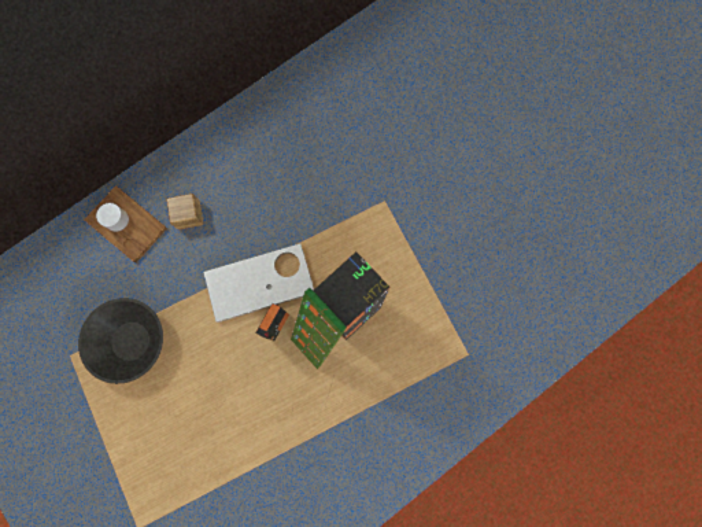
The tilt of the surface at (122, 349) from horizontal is 1 degree.
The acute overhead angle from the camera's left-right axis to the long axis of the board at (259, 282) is 17 degrees.
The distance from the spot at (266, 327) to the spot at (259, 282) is 115 mm.
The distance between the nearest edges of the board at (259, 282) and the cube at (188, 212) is 77 mm.
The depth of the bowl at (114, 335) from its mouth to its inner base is 33 mm.
